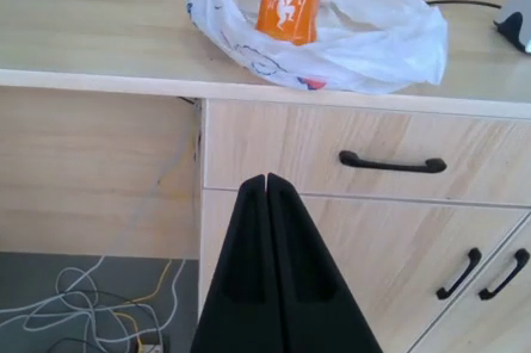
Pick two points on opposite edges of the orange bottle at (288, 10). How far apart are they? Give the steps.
Actual size: about 5.7 cm
Opposite edges: (260, 6), (316, 14)
Size in pixels = sqrt((316 - 260)^2 + (14 - 6)^2) = 57 px
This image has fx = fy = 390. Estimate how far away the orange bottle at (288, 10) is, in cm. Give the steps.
Depth = focal length * actual size / size in pixels = 390 * 5.7 / 57 = 39.0 cm
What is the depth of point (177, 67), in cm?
41.2
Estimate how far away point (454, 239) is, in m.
0.565
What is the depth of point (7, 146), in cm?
100.3
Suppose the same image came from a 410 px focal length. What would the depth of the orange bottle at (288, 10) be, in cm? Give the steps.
Depth = focal length * actual size / size in pixels = 410 * 5.7 / 57 = 41.0 cm
